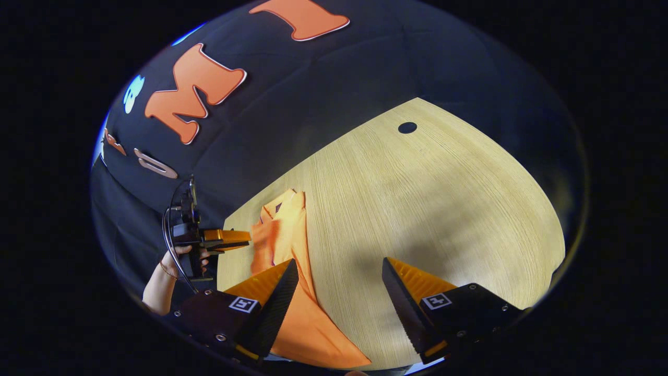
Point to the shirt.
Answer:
(305, 321)

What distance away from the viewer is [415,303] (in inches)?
2.69

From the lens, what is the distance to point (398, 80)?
0.367 m

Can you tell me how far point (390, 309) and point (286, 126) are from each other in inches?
22.32

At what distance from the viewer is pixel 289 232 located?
1.379 ft

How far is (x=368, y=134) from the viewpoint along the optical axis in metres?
0.469

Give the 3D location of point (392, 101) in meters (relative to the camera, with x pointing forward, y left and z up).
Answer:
(0.436, -0.182, 0.325)

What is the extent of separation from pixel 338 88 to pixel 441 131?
299 mm

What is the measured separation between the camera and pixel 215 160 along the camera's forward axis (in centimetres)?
50.2

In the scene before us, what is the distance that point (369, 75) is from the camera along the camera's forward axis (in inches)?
13.84

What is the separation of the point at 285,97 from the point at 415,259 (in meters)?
0.516

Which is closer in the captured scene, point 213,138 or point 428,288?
point 428,288

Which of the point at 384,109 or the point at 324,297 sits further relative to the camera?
the point at 384,109

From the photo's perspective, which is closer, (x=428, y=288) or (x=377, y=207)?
(x=428, y=288)

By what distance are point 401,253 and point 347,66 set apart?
1.646ft

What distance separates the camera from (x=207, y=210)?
29.42 inches

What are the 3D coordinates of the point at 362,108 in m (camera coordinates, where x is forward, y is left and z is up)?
(0.453, -0.084, 0.293)

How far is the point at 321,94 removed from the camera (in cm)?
39.0
